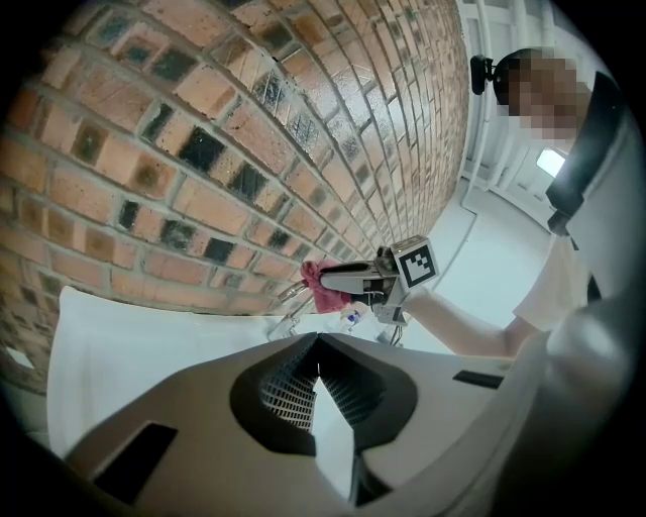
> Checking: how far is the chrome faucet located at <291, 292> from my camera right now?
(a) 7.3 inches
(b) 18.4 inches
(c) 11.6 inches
(c)
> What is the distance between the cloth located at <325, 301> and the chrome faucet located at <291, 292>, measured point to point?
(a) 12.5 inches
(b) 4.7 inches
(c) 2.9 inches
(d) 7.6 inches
(c)
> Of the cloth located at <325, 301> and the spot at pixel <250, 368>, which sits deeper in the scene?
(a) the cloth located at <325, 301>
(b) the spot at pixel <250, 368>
(a)
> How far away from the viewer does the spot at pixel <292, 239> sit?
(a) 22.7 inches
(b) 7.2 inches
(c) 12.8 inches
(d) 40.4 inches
(c)
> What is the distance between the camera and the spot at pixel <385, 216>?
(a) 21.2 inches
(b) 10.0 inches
(a)
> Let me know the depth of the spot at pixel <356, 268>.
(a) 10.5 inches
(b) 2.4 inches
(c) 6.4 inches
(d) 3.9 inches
(a)
